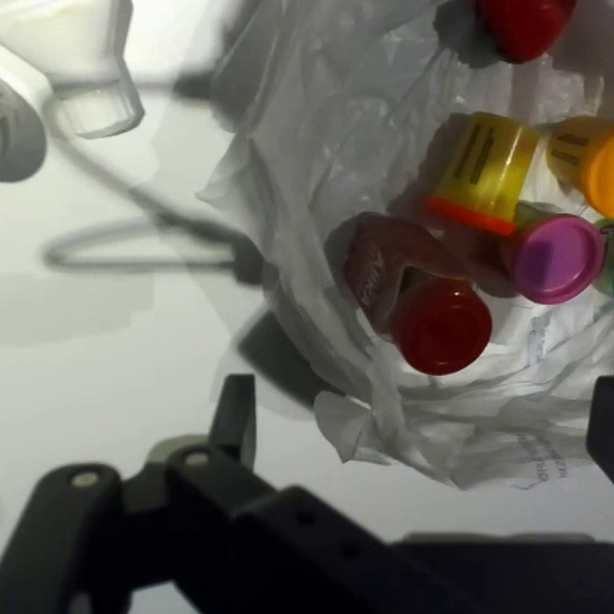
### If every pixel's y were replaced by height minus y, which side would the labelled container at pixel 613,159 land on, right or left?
right

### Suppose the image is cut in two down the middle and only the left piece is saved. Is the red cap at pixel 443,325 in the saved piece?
no

